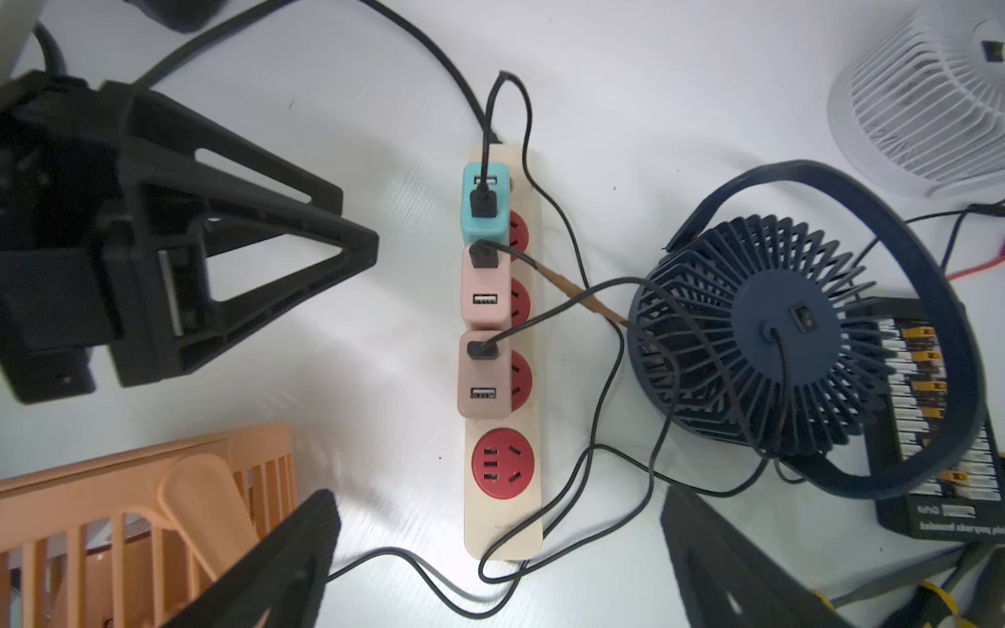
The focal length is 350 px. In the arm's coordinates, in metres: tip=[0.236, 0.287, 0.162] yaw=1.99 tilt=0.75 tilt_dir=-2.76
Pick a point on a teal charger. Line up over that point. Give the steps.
Teal charger: pixel (476, 227)
Where the gripper would land: (493, 460)
Gap right in the image: about -0.011 m
Gap up in the image: about 0.111 m
Image right, in the arm's axes = (cos(yaw), sin(yaw)) = (cos(1.99), sin(1.99)) = (-0.407, 0.913)
Image up, in the arm's axes = (-sin(yaw), cos(yaw)) = (-0.913, -0.407)
Move = gap right * image right + gap up * image up = -0.011 * (-0.407, 0.913) + 0.111 * (-0.913, -0.407) = (-0.097, -0.055) m
New position = tip + move = (0.236, 0.287) + (-0.097, -0.055) = (0.139, 0.232) m
Length of the move = sqrt((-0.097)^2 + (-0.055)^2) = 0.112 m
Lined up before the move (within 0.02 m)? 0.112 >= 0.02, so no
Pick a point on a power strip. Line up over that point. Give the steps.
Power strip: pixel (493, 515)
Where the gripper would land: (493, 460)
Gap right in the image: about 0.000 m
Gap up in the image: about -0.029 m
Image right, in the arm's axes = (cos(yaw), sin(yaw)) = (cos(1.99), sin(1.99)) = (-0.407, 0.913)
Image up, in the arm's axes = (-sin(yaw), cos(yaw)) = (-0.913, -0.407)
Move = gap right * image right + gap up * image up = 0.000 * (-0.407, 0.913) + (-0.029) * (-0.913, -0.407) = (0.026, 0.012) m
New position = tip + move = (0.236, 0.287) + (0.026, 0.012) = (0.262, 0.299) m
Length of the move = sqrt(0.026^2 + 0.012^2) = 0.029 m
Lined up before the move (within 0.02 m)? 0.029 >= 0.02, so no
